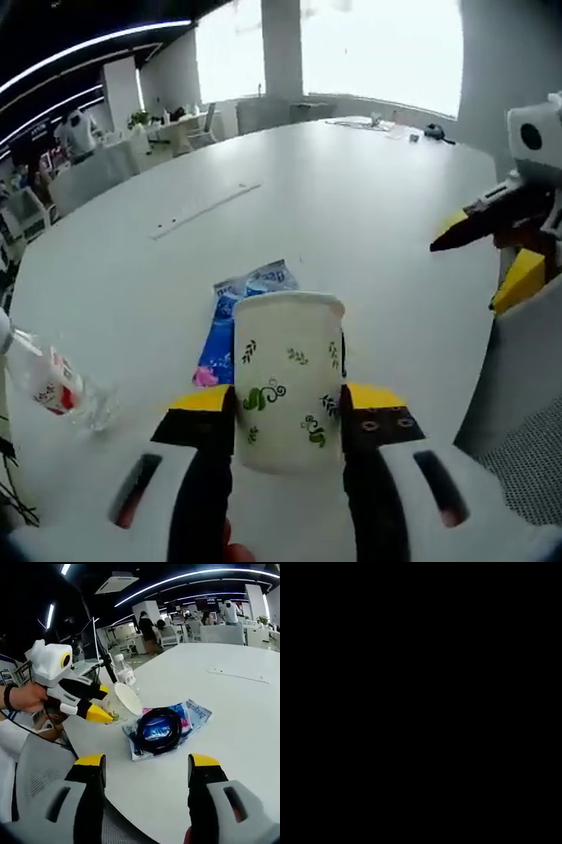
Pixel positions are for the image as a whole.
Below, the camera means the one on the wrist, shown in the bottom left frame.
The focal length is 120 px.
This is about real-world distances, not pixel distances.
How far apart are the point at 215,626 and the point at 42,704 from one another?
1.301 meters

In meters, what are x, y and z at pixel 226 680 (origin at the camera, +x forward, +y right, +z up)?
(0.381, 0.328, 0.089)

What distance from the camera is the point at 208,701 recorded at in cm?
33.2

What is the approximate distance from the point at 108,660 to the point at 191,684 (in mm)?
534

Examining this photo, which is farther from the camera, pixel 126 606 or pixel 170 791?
pixel 126 606

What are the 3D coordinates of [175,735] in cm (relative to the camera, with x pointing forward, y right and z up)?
(25.3, 7.7, -6.9)

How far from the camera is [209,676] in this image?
44.1cm

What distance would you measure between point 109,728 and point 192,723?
24.8 centimetres

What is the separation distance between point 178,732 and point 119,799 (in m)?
0.192

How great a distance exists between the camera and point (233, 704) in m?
0.280

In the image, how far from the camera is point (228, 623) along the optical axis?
161.0cm

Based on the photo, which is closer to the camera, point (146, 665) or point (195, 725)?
point (195, 725)

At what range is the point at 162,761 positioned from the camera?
0.238 metres

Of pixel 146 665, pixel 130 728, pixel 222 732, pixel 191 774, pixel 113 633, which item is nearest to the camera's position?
pixel 191 774

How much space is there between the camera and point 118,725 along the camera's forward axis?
0.376 m

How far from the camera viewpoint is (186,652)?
0.794 meters

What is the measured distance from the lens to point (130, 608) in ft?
14.312
